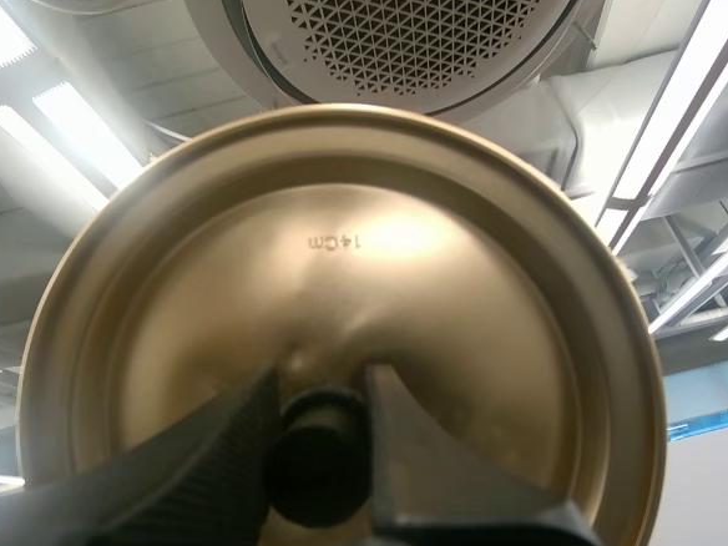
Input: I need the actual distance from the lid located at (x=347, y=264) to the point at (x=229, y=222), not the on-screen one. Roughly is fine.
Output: 0.04 meters
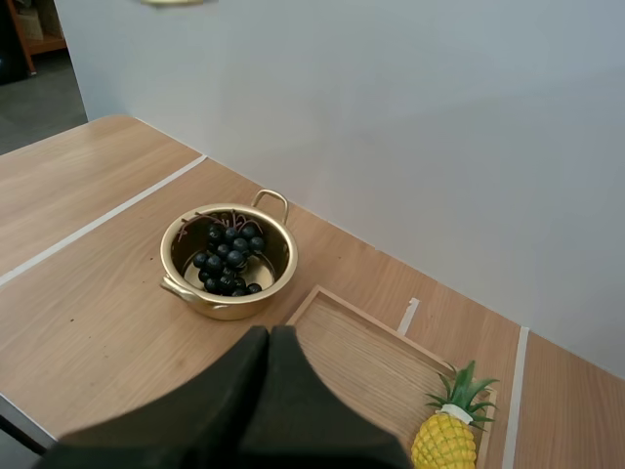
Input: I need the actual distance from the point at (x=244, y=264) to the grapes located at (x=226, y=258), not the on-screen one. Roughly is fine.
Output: 0.03 meters
